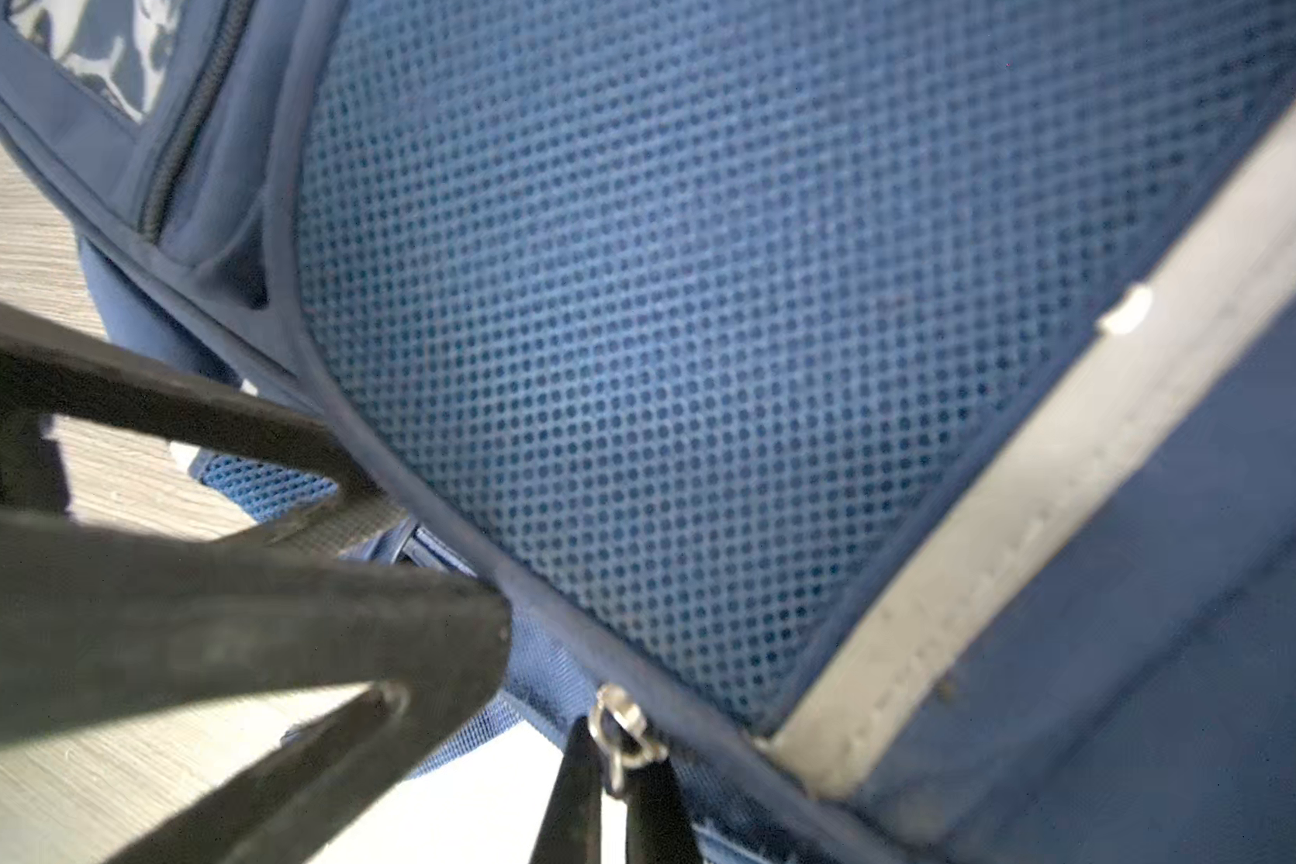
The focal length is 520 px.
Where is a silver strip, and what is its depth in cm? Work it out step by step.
Location: (1062, 475)
Edge pixels: (1071, 368), (1158, 445)
Apparent size = √((1158 - 1071)² + (445 - 368)²) = 116 px
True size ≈ 1.2 cm
Depth = focal length × true size / apparent size = 520 × 1.2 / 116 = 5.4 cm
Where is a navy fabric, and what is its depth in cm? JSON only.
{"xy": [706, 236], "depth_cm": 6.6}
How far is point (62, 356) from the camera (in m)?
0.076
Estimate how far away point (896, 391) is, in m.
0.060
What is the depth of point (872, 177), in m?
0.061
